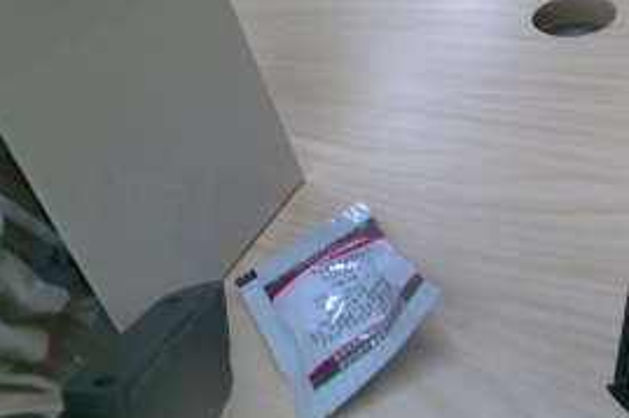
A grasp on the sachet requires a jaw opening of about 2.6in.
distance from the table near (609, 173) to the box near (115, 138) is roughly 8.0in
